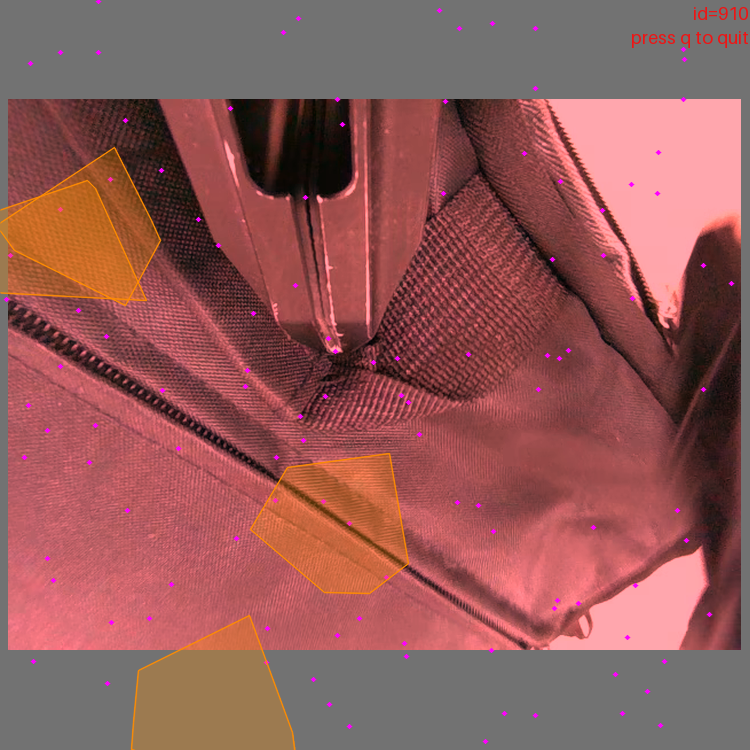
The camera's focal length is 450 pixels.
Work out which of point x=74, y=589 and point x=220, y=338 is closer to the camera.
point x=220, y=338
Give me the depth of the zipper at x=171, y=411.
9.4 centimeters
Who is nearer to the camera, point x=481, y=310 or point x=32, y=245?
point x=32, y=245
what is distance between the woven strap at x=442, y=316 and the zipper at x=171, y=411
6.2 centimeters
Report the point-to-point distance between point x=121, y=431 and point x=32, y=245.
3.9 centimeters
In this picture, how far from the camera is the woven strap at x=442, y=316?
10.0 centimeters
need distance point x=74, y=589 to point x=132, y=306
8.3 centimeters
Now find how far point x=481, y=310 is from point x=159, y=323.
6.8 centimeters
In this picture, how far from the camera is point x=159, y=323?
8.7 centimeters
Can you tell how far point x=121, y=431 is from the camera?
9.4 centimeters
